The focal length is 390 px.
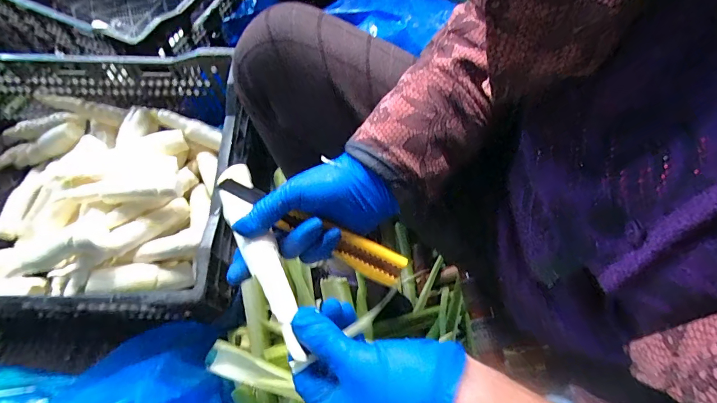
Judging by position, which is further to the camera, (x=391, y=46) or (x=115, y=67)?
(x=115, y=67)

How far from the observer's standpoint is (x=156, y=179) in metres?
0.588

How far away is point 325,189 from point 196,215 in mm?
373

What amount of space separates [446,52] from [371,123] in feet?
0.299

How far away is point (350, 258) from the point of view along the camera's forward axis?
0.344 metres

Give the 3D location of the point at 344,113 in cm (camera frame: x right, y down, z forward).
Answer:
(-1.4, -9.0, 39.7)

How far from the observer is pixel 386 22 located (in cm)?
57.8

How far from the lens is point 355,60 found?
39.7 cm

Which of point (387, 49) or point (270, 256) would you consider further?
point (387, 49)

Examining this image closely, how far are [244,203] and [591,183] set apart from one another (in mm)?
278

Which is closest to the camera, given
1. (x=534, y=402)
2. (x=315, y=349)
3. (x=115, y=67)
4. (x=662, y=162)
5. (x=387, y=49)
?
(x=662, y=162)

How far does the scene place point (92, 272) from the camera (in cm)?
57.1

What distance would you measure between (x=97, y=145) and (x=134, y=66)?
14.5 centimetres

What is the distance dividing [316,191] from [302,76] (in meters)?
0.134

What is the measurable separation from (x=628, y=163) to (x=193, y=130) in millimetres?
629

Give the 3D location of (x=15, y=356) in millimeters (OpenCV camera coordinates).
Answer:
(-549, 247, 618)

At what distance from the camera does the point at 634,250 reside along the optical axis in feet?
0.689

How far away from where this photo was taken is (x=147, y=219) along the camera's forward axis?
0.602 meters

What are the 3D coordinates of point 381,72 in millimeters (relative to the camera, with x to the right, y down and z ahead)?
(24, -135, 404)

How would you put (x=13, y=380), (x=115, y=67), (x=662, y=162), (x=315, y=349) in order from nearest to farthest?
1. (x=662, y=162)
2. (x=315, y=349)
3. (x=13, y=380)
4. (x=115, y=67)

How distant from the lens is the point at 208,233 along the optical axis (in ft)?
1.651

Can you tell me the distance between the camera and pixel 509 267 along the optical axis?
0.372 m

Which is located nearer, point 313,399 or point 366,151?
point 313,399
